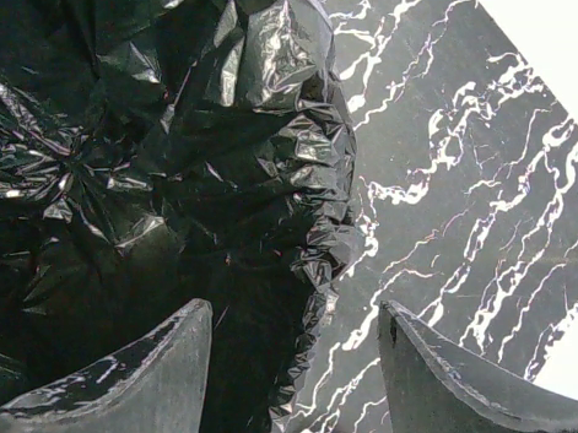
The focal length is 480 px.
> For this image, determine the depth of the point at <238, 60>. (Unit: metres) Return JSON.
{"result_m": 0.149}
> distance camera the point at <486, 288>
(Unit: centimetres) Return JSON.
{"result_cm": 50.0}
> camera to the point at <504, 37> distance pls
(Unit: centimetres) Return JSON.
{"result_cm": 52.1}
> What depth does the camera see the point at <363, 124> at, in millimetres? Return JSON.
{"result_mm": 468}
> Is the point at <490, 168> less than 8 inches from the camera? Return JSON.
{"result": false}
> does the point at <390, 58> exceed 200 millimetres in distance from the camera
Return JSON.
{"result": true}
